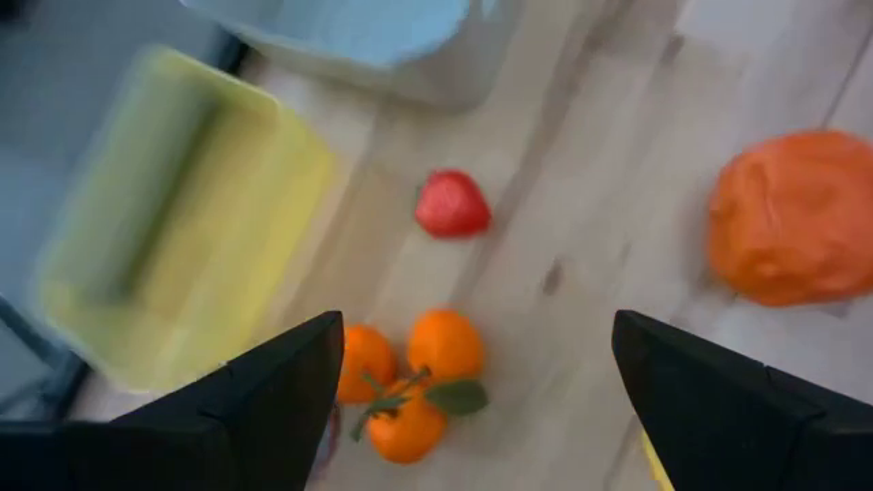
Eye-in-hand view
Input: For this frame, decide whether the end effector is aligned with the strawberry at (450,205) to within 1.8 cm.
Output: yes
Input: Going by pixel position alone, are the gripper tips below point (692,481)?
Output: no
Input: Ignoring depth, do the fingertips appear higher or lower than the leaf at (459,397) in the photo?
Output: higher
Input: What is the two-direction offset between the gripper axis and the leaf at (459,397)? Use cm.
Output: 0.1 to the left, then 9.3 down
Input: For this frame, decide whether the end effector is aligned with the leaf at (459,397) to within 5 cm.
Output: no
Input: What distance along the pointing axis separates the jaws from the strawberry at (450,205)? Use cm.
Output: 14.7
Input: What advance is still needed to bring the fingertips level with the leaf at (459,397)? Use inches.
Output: 3.6
